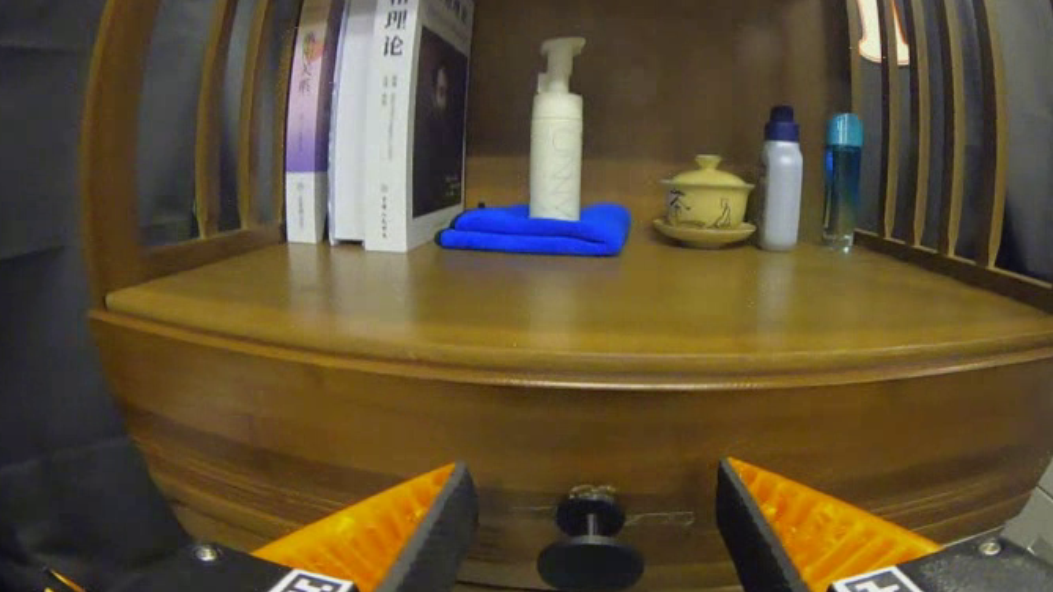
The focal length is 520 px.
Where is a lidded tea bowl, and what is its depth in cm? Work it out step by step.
Location: (705, 199)
Opposite edges: (665, 201), (748, 201)
Apparent size = 748 - 665 = 83 px
Real size ≈ 6.8 cm
Depth = focal length * real size / apparent size = 520 * 6.8 / 83 = 42.6 cm
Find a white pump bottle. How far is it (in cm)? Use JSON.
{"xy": [556, 136], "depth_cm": 40.5}
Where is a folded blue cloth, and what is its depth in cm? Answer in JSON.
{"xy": [537, 229], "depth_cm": 37.6}
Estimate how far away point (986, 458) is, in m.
0.177
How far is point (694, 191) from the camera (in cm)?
40.1
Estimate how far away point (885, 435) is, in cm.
17.3
